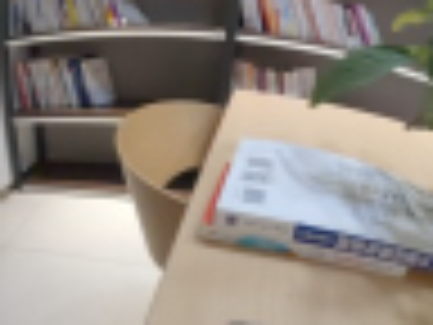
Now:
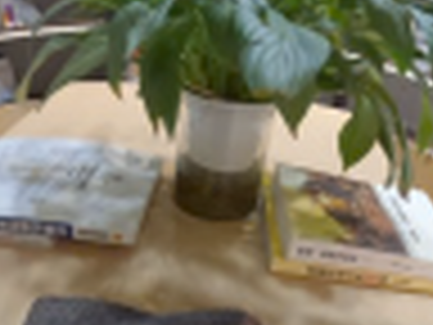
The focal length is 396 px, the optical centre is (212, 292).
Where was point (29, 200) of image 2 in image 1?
[374, 222]
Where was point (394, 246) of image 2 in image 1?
out of view
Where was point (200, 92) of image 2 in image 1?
out of view
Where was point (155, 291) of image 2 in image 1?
out of view
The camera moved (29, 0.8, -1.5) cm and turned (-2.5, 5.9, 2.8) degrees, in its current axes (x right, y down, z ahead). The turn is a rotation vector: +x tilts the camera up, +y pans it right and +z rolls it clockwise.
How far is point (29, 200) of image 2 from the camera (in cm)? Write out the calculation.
Match in image 1: (374, 222)
Lens distortion: too large to triangulate
Depth by eye ≈ 35.6 cm
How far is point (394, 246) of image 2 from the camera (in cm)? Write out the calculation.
Match in image 1: out of view, so can't triangulate
Depth by eye ≈ 35.8 cm
